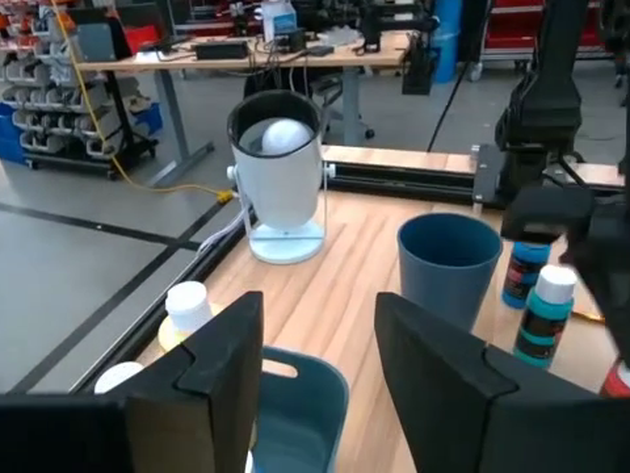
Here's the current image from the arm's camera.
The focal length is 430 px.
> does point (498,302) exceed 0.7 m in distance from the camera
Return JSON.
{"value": false}
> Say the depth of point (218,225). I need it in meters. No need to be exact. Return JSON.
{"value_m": 2.23}
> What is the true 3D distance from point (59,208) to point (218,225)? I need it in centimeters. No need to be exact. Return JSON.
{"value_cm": 110}
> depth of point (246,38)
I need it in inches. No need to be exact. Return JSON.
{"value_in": 86}
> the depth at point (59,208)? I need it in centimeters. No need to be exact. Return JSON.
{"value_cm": 250}
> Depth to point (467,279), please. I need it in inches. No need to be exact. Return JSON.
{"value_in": 14}
